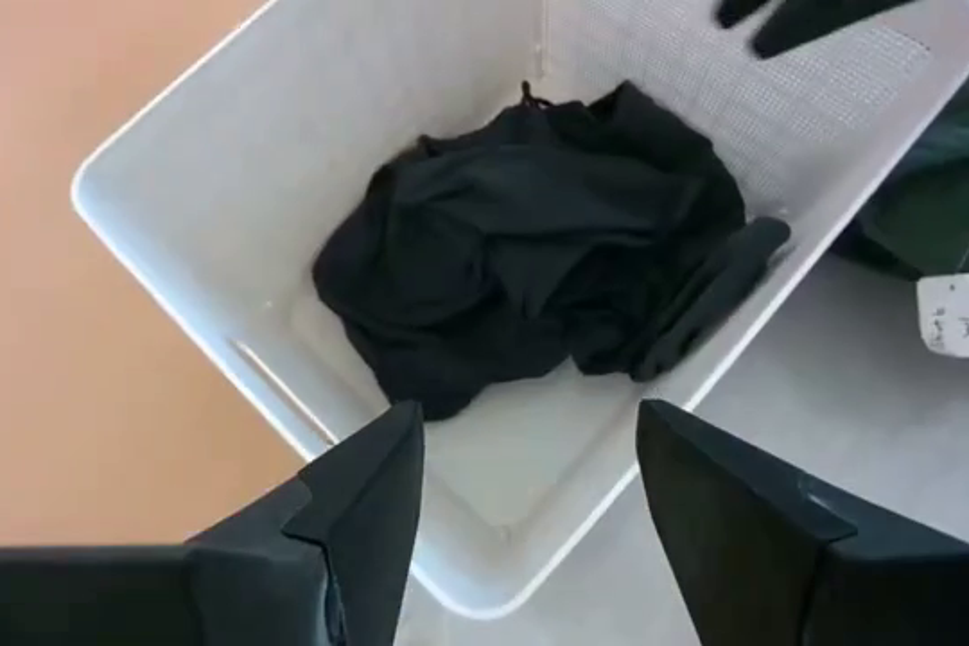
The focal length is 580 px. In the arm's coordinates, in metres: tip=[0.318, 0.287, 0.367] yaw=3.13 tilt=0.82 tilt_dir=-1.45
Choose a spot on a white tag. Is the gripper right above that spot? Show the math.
White tag: pixel (955, 296)
Where the gripper would land: (563, 571)
Offset right in the picture ≈ 0.247 m
Offset up in the picture ≈ 0.141 m
Picture right, in the arm's axes = (cos(yaw), sin(yaw)) = (cos(3.13), sin(3.13)) = (-1.000, 0.012)
Picture up, in the arm's axes = (-sin(yaw), cos(yaw)) = (-0.012, -1.000)
Move = offset right × picture right + offset up × picture up = 0.247 × (-1.000, 0.012) + 0.141 × (-0.012, -1.000) = (-0.249, -0.138) m
Target = tip + move = (0.318, 0.287) + (-0.249, -0.138) = (0.069, 0.149) m
Distance to move = √((-0.249)² + (-0.138)²) = 0.285 m
Lined up (within 0.02 m)? 0.285 ≥ 0.02, so no
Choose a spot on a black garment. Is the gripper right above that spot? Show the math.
Black garment: pixel (544, 243)
Where the gripper would land: (563, 571)
Offset right in the picture ≈ 0.004 m
Offset up in the picture ≈ 0.200 m
Picture right, in the arm's axes = (cos(yaw), sin(yaw)) = (cos(3.13), sin(3.13)) = (-1.000, 0.012)
Picture up, in the arm's axes = (-sin(yaw), cos(yaw)) = (-0.012, -1.000)
Move = offset right × picture right + offset up × picture up = 0.004 × (-1.000, 0.012) + 0.200 × (-0.012, -1.000) = (-0.006, -0.200) m
Target = tip + move = (0.318, 0.287) + (-0.006, -0.200) = (0.312, 0.087) m
Distance to move = √((-0.006)² + (-0.200)²) = 0.200 m
Lined up (within 0.02 m)? 0.200 ≥ 0.02, so no
